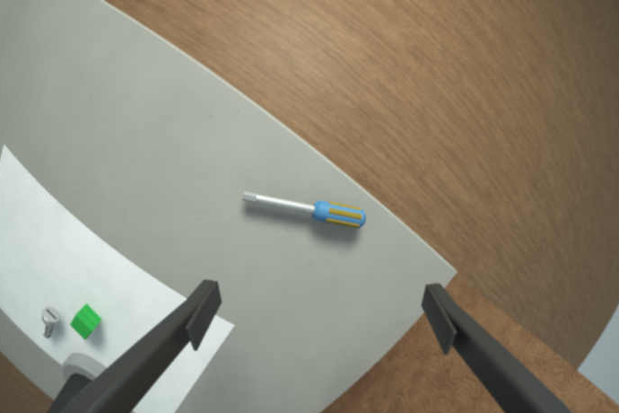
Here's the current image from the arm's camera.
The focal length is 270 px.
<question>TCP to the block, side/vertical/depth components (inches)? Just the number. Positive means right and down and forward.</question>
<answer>-8.9, 2.8, 0.8</answer>
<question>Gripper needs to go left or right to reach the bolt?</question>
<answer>left</answer>
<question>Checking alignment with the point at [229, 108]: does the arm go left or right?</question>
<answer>left</answer>
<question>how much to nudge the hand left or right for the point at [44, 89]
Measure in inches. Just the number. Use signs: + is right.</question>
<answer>-10.3</answer>
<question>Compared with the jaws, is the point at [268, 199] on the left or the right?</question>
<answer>left</answer>
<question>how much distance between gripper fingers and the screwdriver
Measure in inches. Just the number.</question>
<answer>3.1</answer>
